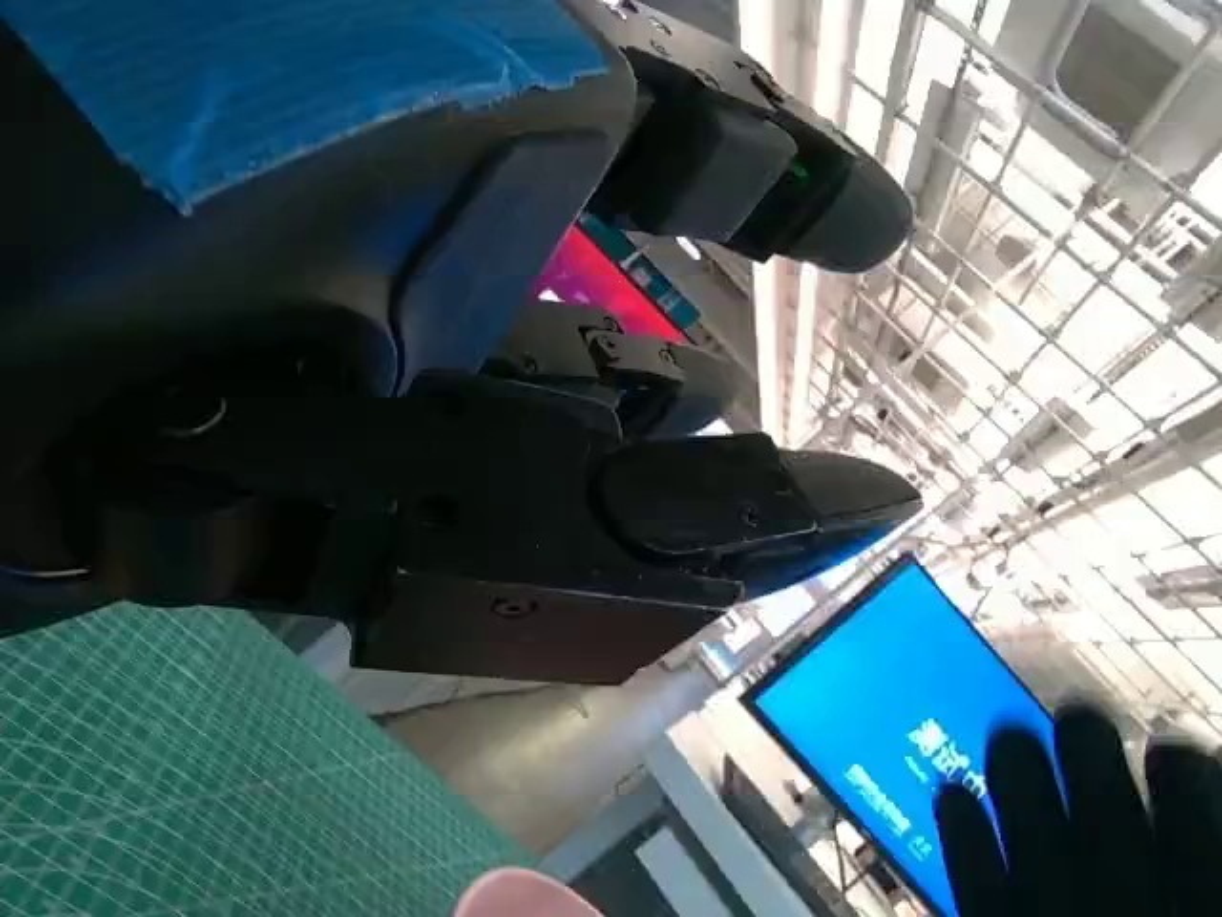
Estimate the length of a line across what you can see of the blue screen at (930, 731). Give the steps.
Physical size: about 31.7 cm
Endpoints: (845, 809), (1005, 664)
Apparent size = sqrt((1005 - 845)^2 + (809 - 664)^2) = 216 px
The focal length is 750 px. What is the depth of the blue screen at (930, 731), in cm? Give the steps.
Distance from the camera = focal length * physical size / apparent size = 750 * 31.7 / 216 = 110.1 cm
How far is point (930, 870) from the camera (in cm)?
110.7
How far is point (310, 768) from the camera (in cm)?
38.8
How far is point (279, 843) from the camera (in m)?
0.330
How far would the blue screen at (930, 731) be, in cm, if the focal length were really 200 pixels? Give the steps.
Distance from the camera = focal length * physical size / apparent size = 200 * 31.7 / 216 = 29.4 cm
